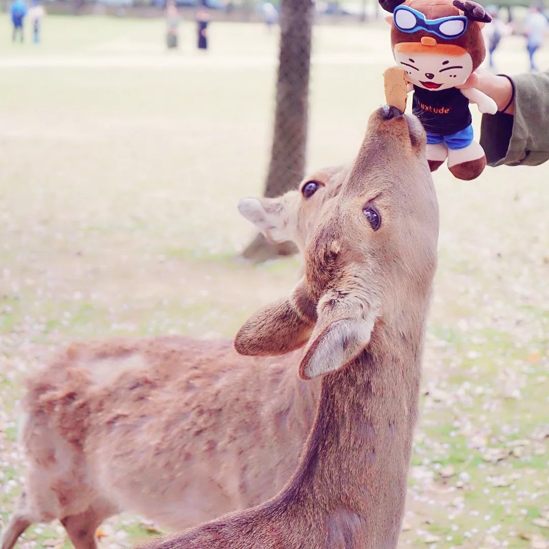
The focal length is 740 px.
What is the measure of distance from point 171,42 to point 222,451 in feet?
109

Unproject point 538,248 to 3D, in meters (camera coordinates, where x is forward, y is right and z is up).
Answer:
(9.48, 3.39, 0.34)

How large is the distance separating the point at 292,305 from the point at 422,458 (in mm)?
3292

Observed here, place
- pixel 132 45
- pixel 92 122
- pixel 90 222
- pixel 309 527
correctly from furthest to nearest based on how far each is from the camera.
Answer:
pixel 132 45
pixel 92 122
pixel 90 222
pixel 309 527

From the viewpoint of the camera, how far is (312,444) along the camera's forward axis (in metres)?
2.10

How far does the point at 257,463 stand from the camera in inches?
121

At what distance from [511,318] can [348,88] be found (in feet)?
50.9

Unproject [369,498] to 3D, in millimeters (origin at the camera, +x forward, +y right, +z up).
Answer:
(2082, 267, -633)

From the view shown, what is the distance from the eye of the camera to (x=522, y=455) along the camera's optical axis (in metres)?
5.16

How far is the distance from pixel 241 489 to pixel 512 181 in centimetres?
1137

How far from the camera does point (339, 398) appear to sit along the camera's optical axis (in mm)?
2086

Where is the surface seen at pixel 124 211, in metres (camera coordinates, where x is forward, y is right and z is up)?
(10.62, -2.16, 0.91)

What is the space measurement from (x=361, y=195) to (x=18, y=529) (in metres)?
2.84

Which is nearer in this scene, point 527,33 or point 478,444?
point 478,444

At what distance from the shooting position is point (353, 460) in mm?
2070

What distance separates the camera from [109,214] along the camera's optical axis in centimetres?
1044

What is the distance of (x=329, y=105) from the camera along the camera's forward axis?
19.2 meters

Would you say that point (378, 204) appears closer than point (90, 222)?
Yes

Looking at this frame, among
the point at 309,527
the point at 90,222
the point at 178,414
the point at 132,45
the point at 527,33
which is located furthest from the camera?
the point at 132,45

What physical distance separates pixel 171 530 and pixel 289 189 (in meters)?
4.98

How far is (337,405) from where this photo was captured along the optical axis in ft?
6.85

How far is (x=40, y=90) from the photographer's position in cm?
2152

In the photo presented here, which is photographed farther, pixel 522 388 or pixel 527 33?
pixel 527 33
